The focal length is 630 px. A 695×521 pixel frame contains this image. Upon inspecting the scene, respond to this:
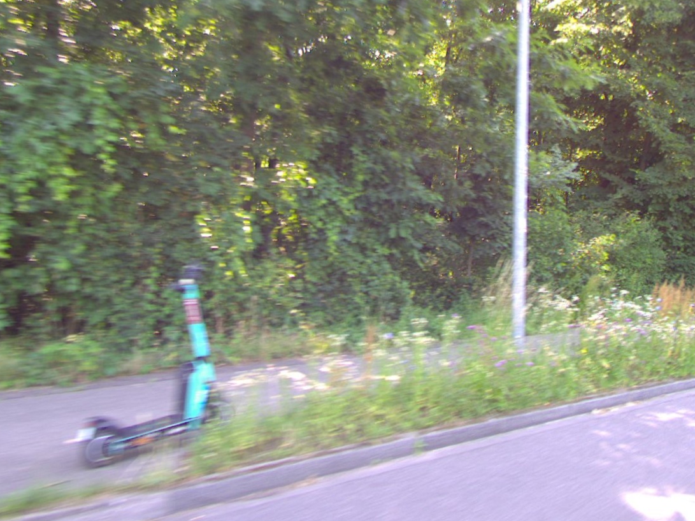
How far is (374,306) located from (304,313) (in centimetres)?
135

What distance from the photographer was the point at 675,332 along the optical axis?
25.9 ft

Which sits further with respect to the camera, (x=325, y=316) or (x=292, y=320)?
(x=325, y=316)

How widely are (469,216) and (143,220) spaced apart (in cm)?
691

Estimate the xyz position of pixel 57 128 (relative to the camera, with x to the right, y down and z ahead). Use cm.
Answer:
(-317, -138, 670)

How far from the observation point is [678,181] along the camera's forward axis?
16.6m

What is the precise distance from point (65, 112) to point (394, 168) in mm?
5345

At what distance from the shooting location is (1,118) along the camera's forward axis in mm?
6774

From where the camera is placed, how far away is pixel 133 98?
7.41 meters

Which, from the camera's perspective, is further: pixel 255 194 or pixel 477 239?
pixel 477 239

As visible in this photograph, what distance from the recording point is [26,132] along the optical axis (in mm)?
6552

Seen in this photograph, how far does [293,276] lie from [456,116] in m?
3.88

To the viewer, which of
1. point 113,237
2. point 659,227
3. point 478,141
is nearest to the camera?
point 113,237

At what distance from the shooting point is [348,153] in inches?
424

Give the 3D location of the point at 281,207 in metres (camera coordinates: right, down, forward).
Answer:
(-1.00, -0.76, 9.34)

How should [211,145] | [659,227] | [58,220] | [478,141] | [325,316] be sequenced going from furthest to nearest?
[659,227], [478,141], [325,316], [211,145], [58,220]

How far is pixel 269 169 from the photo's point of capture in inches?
374

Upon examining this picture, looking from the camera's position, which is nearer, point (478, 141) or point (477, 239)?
point (478, 141)

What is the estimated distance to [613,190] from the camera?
1864cm

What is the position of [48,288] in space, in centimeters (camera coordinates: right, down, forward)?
(-373, 33, 764)

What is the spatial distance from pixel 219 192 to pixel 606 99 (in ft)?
47.6

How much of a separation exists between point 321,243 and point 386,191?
136 cm

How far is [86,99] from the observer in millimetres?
6642
